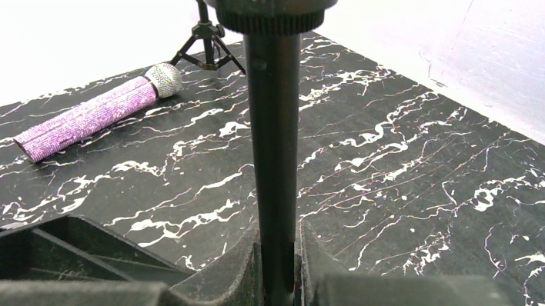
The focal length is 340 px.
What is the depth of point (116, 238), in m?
0.148
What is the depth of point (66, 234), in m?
0.143
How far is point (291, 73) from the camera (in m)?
0.070
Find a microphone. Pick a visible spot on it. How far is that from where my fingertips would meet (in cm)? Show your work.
Where the fingertips would meet: pixel (280, 227), depth ≈ 14.9 cm
Microphone: pixel (47, 138), depth ≈ 41.0 cm
Ahead = object depth − fingertip depth = 41.0 − 14.9 = 26.1 cm
Right of the fingertips ≈ -30.4 cm
Down from the fingertips ≈ -8.0 cm
Distance = √(ahead² + right² + down²) = √(26.1² + (-30.4)² + (-8.0)²) = 40.9 cm
